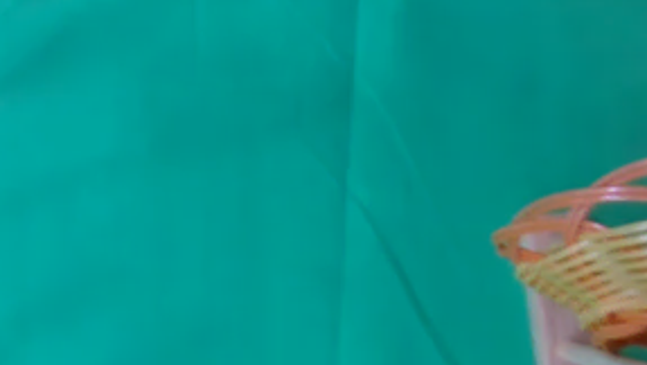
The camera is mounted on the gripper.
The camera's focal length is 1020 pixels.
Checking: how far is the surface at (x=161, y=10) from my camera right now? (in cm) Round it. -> The camera is 42 centimeters from the surface at (x=161, y=10).
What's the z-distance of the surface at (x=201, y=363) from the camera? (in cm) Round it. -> Looks like 42 centimeters.
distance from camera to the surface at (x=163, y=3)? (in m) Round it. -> 0.42 meters.
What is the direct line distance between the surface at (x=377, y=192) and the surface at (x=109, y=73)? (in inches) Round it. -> About 5 inches apart.
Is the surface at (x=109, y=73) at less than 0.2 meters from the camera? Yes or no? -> No
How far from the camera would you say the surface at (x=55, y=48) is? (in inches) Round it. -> Roughly 17 inches from the viewpoint.
